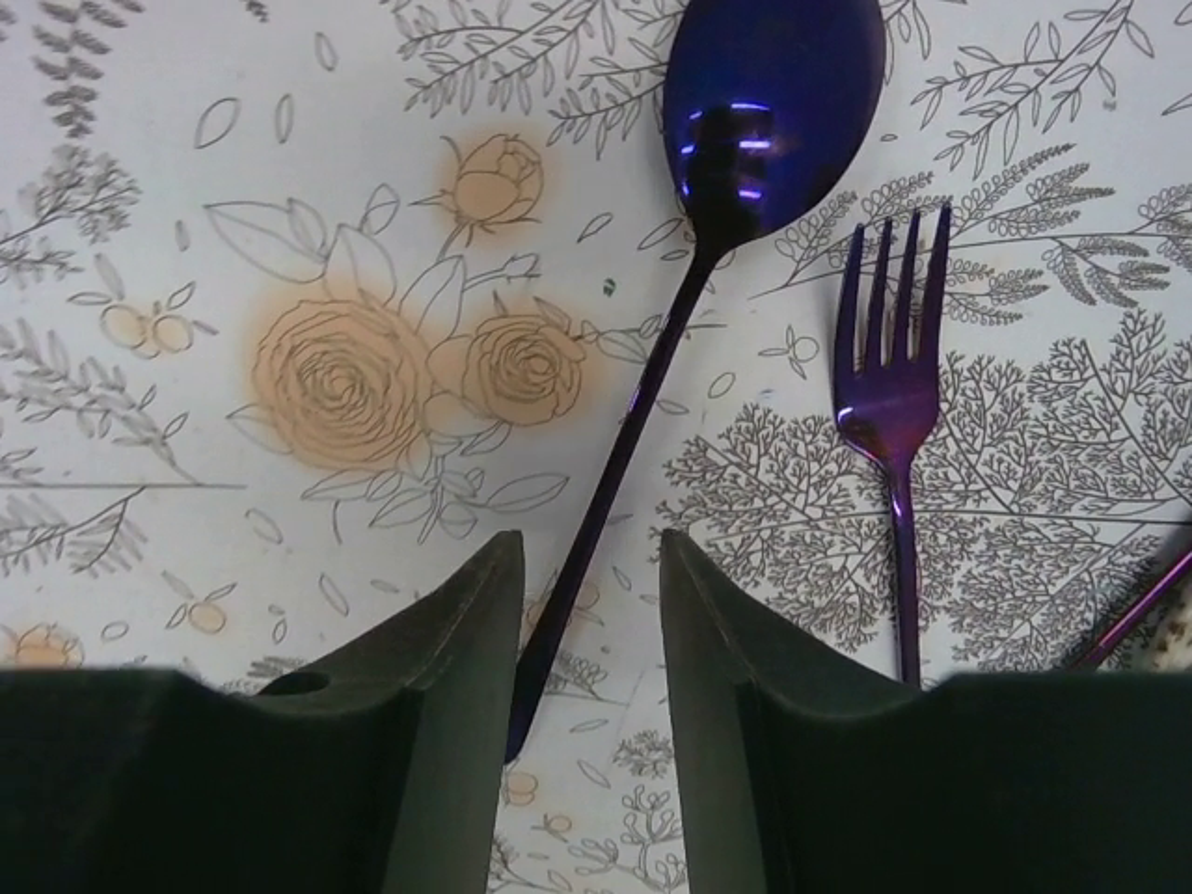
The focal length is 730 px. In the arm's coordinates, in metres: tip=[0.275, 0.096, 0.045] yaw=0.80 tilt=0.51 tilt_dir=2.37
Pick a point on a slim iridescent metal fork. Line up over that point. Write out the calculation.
Slim iridescent metal fork: at (887, 399)
Going straight down, the gripper lands at: (591, 497)
Offset right in the image ~ 0.068 m
Offset up in the image ~ 0.024 m
Image right, in the arm's axes = (cos(yaw), sin(yaw)) = (cos(0.80), sin(0.80)) = (0.697, 0.717)
Image up, in the arm's axes = (-sin(yaw), cos(yaw)) = (-0.717, 0.697)
Move = offset right * image right + offset up * image up = 0.068 * (0.697, 0.717) + 0.024 * (-0.717, 0.697) = (0.030, 0.065) m
New position = tip + move = (0.275, 0.096) + (0.030, 0.065) = (0.305, 0.161) m
Distance to move = sqrt(0.030**2 + 0.065**2) = 0.072 m
Lined up to begin with (within 0.02 m)? 0.072 >= 0.02, so no
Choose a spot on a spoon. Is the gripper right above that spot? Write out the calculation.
Spoon: at (772, 88)
Going straight down, the gripper lands at: (591, 497)
Offset right in the image ~ 0.032 m
Offset up in the image ~ 0.086 m
Image right, in the arm's axes = (cos(yaw), sin(yaw)) = (cos(0.80), sin(0.80)) = (0.697, 0.717)
Image up, in the arm's axes = (-sin(yaw), cos(yaw)) = (-0.717, 0.697)
Move = offset right * image right + offset up * image up = 0.032 * (0.697, 0.717) + 0.086 * (-0.717, 0.697) = (-0.039, 0.083) m
New position = tip + move = (0.275, 0.096) + (-0.039, 0.083) = (0.236, 0.179) m
Distance to move = sqrt((-0.039)**2 + 0.083**2) = 0.092 m
Lined up (within 0.02 m)? 0.092 >= 0.02, so no
